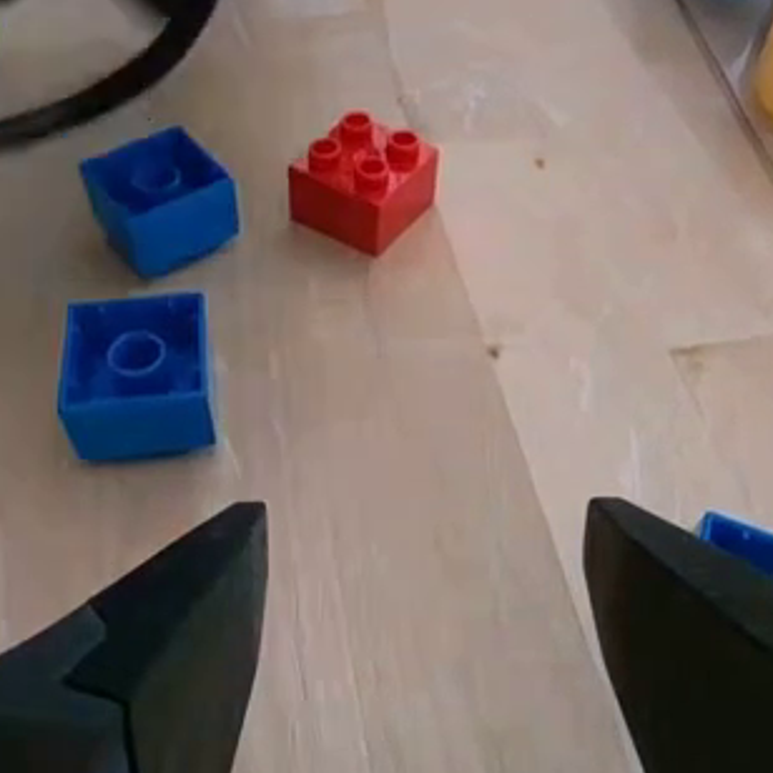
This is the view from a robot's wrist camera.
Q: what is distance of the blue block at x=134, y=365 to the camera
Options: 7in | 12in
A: 7in
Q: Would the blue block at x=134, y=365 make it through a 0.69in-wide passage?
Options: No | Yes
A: No
